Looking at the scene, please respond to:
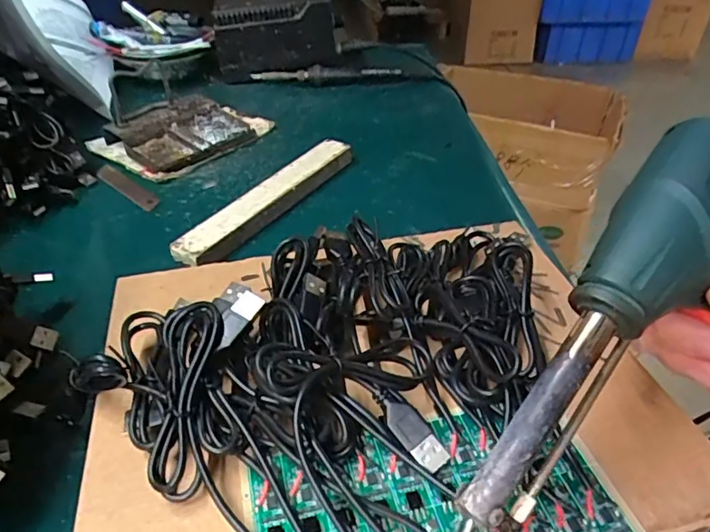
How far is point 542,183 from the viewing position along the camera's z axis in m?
1.219

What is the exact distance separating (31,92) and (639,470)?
50.8 cm

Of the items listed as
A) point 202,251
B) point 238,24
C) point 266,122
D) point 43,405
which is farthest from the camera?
point 238,24

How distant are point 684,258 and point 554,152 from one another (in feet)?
3.574

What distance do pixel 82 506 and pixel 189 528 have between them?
0.045m

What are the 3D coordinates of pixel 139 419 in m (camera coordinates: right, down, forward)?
(-0.094, 0.067, 0.239)

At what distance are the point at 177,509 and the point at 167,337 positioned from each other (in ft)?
0.243

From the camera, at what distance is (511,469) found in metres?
0.182

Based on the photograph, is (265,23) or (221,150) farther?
(265,23)

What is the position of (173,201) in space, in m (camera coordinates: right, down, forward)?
(-0.154, -0.055, 0.464)

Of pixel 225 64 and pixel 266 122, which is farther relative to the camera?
pixel 225 64

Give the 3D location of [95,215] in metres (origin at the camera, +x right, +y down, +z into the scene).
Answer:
(-0.214, -0.042, 0.449)

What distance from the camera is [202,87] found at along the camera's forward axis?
0.666m

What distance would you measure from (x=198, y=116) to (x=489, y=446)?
466 mm

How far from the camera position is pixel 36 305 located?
35.6 cm

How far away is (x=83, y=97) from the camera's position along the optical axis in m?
0.557

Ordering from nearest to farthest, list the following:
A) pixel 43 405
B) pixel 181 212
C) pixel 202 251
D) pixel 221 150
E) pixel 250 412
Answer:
pixel 250 412
pixel 43 405
pixel 202 251
pixel 181 212
pixel 221 150

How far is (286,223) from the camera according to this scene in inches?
17.17

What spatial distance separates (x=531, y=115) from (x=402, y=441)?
4.636 feet

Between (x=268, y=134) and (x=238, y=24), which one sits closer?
(x=268, y=134)

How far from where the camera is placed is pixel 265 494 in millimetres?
215

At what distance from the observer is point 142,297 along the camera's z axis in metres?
0.317

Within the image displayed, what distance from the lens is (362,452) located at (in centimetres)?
22.8
